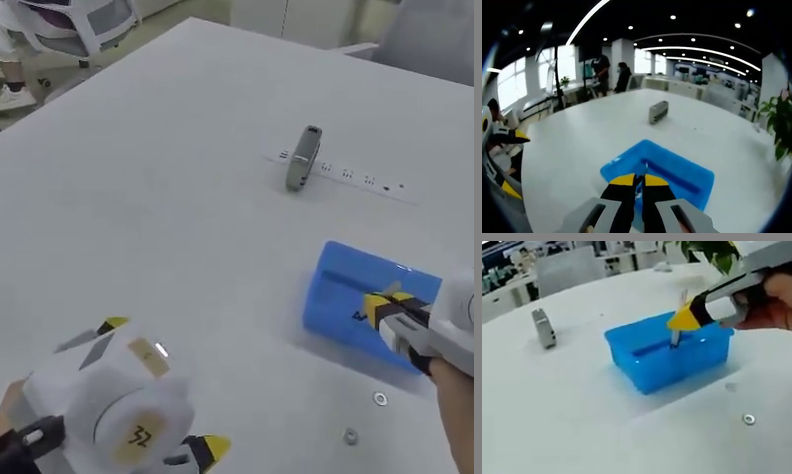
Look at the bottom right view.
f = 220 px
What depth would a depth sensor at the camera report for the surface at x=611, y=365?
~0.368 meters.
What's the distance from my viewpoint to the blue container at x=665, y=365?
~0.282 meters.
Next: the surface at x=710, y=429 or the surface at x=509, y=399, which is closer to the camera?
The surface at x=710, y=429.
is the camera less than 0.3 meters away from the surface at x=773, y=336
Return a boolean.
False
Distance of the surface at x=661, y=453 relative to the blue container at x=665, y=365?
~0.112 meters.
depth of the surface at x=661, y=453
~0.214 meters.
